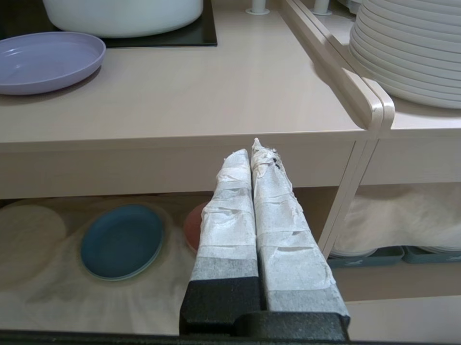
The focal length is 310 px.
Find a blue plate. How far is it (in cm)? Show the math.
Pixel: (122, 242)
Opposite edges: (86, 268), (159, 216)
Span in the image = √((159 - 86)² + (268 - 216)²) = 90 px
True span ≈ 19.3 cm
Depth = focal length · true span / span in the image = 310 · 19.3 / 90 = 66.5 cm
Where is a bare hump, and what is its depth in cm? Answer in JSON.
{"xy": [7, 247], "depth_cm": 71.4}
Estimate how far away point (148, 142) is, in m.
0.347
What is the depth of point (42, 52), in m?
0.495
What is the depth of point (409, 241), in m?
0.697
